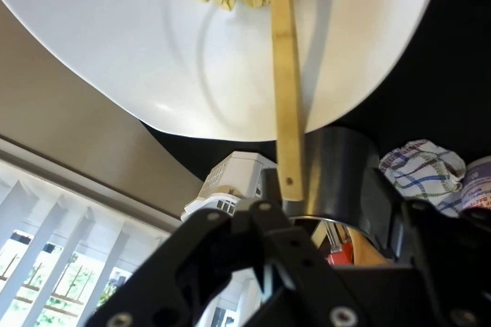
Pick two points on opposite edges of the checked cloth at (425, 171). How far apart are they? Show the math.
Physical size ≈ 11.6 cm
Endpoints: (386, 154), (461, 188)
Size in the image = sqrt((461 - 386)^2 + (188 - 154)^2) = 82 px
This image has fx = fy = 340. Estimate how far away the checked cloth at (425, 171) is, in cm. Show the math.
Depth = focal length * physical size / size in the image = 340 * 11.6 / 82 = 48.1 cm
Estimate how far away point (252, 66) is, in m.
0.351
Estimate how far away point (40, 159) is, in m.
0.657
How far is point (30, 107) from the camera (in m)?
0.665
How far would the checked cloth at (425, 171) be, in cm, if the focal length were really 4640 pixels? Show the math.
Depth = focal length * physical size / size in the image = 4640 * 11.6 / 82 = 656.4 cm
